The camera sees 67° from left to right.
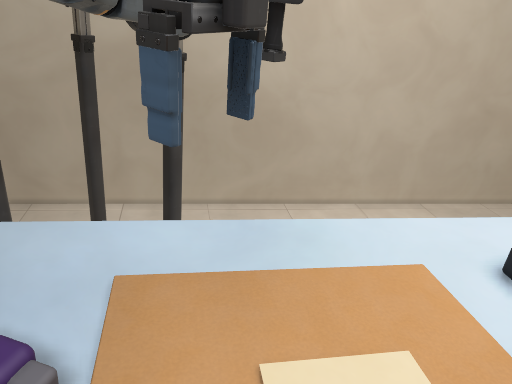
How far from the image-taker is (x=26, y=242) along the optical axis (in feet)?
1.921

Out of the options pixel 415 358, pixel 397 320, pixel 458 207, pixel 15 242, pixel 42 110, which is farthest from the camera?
pixel 458 207

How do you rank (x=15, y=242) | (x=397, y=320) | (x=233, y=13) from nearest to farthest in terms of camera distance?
1. (x=233, y=13)
2. (x=397, y=320)
3. (x=15, y=242)

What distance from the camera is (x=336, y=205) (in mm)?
2571

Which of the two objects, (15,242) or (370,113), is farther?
(370,113)

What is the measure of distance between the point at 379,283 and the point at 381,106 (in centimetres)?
198.5

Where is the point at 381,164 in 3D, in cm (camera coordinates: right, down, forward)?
(82.4, -18.1, 252.8)

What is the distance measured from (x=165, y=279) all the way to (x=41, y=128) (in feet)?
6.132

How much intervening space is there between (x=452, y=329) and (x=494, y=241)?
1.054ft

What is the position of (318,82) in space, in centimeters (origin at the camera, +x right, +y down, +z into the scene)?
(35.9, -62.9, 221.0)

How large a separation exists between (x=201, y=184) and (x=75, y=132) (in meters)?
0.749

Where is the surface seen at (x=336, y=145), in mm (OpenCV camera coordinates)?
(503, -291, 2406)

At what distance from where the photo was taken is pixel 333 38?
2119 mm

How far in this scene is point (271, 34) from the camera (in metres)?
0.815

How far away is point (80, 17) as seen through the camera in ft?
3.983

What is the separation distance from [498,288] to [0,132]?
89.05 inches

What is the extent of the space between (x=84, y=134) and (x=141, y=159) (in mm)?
834

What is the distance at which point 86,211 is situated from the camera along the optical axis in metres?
2.183

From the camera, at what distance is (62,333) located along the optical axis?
1.430 feet

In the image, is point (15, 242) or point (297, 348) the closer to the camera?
point (297, 348)

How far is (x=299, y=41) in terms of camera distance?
2.092m

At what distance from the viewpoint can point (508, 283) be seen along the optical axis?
0.611 m

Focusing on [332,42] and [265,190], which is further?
[265,190]
